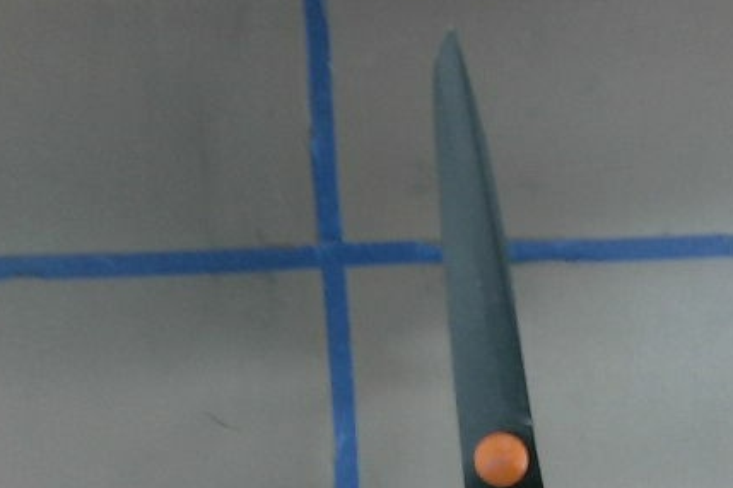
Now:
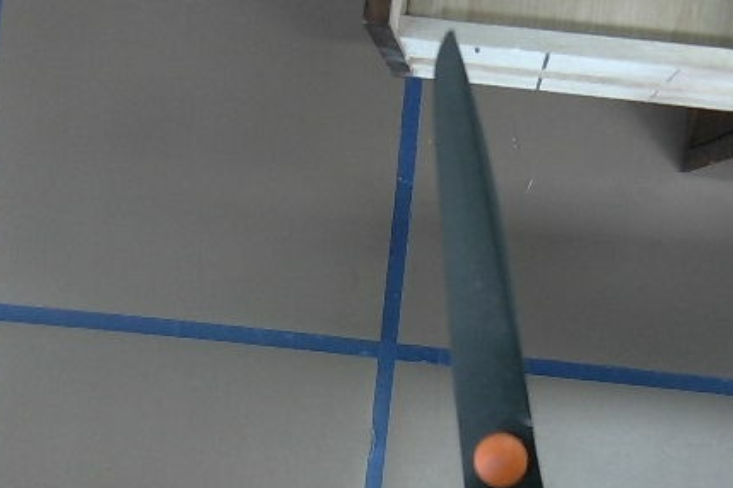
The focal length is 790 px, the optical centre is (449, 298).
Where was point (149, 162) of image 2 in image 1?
out of view
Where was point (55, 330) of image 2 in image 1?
out of view
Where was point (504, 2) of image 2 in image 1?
out of view
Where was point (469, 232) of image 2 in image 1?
moved
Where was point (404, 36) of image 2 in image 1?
out of view
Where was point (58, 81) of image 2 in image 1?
out of view
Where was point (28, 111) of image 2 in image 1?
out of view
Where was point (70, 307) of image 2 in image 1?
out of view
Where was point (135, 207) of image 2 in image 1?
out of view
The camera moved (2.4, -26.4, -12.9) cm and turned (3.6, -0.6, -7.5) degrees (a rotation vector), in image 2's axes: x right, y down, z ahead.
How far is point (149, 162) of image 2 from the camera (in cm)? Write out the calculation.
Same point in image 1: out of view, so can't triangulate
Depth by eye ≈ 45.3 cm
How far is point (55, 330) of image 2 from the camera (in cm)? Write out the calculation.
Same point in image 1: out of view, so can't triangulate
Depth by eye ≈ 45.7 cm
